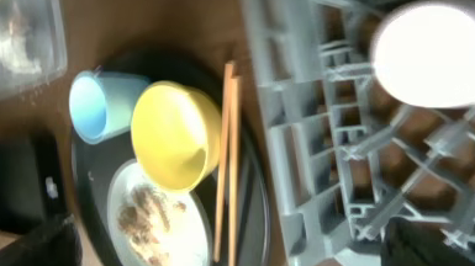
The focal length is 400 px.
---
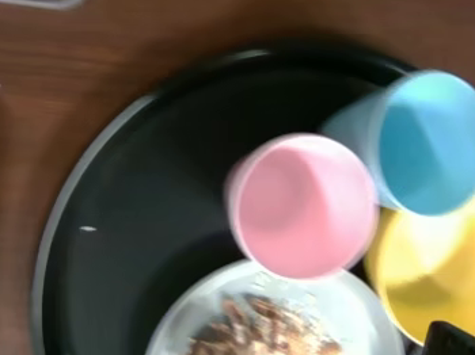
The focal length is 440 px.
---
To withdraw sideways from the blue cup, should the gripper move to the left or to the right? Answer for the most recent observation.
left
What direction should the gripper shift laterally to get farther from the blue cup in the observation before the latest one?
right
